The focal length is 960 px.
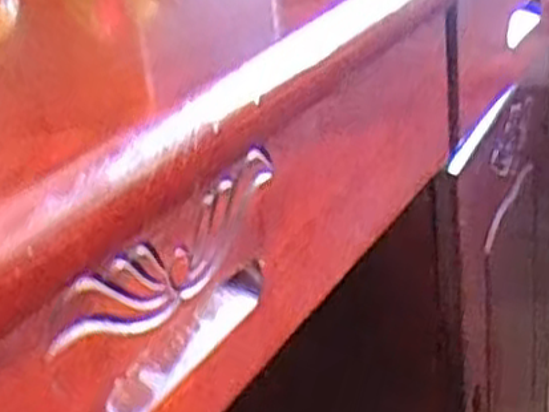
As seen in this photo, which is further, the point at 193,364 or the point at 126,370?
the point at 193,364

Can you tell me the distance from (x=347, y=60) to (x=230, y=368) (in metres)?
0.13

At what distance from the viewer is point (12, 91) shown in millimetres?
860

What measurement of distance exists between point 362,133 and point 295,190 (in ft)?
0.23

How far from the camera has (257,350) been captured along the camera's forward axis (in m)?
0.40

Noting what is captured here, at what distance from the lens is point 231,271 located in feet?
1.24

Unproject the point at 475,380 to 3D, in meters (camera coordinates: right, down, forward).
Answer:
(0.147, 0.128, 0.700)

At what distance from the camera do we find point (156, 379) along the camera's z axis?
1.113 ft

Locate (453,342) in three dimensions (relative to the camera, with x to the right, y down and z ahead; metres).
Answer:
(0.128, 0.097, 0.683)

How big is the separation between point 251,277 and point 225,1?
0.54 meters

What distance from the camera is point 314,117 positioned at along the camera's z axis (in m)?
0.39

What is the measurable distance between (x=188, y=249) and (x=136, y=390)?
52 mm

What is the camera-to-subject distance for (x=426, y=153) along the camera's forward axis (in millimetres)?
555

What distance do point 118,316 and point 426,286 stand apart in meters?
0.38

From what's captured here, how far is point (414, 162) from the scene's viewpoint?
543mm

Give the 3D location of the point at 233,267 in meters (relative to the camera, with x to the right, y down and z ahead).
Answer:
(-0.016, 0.024, 0.379)

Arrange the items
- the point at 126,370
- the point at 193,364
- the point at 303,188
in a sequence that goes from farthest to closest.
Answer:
the point at 303,188 → the point at 193,364 → the point at 126,370

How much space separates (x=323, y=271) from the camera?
1.464 ft

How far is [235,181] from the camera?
360mm

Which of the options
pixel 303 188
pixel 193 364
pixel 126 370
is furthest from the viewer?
pixel 303 188

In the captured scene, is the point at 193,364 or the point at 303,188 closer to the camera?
the point at 193,364

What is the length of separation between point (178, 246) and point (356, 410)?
49.4 centimetres
